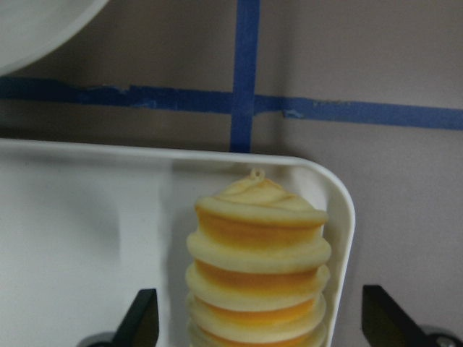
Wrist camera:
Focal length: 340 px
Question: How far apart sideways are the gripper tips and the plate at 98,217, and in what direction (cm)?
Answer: left by 7.9 cm

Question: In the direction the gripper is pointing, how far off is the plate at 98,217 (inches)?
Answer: 0.5 in

